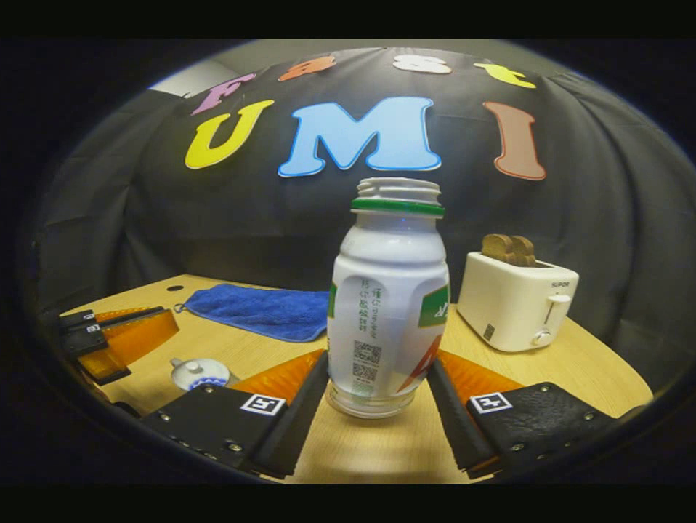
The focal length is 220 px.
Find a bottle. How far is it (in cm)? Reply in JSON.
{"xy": [388, 292], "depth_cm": 8.7}
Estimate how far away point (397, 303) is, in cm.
8.9
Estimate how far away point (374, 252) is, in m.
0.088
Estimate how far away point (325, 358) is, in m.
0.134
